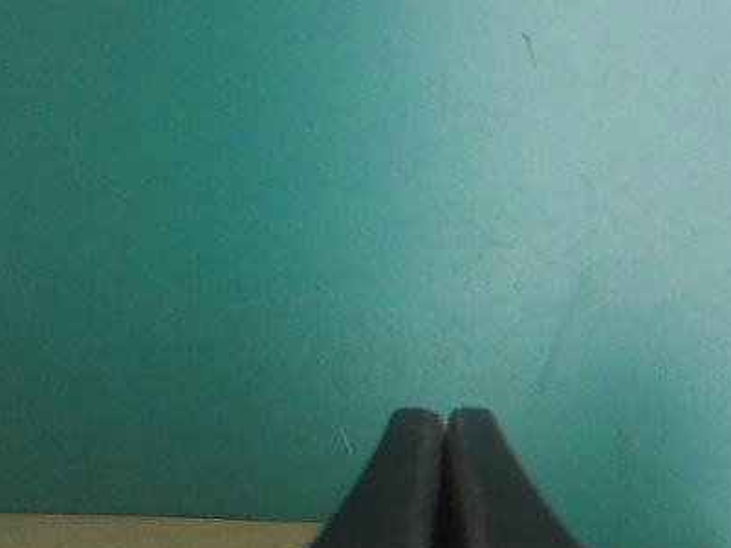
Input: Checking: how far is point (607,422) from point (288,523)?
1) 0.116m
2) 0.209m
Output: 1
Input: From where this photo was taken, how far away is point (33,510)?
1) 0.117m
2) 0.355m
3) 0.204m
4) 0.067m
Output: 2
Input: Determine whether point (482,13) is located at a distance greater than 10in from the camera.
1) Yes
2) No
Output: 1
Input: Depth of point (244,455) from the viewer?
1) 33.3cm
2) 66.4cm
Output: 1
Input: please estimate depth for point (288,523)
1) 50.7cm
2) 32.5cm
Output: 2
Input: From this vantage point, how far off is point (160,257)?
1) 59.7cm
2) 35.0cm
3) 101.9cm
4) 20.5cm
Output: 2
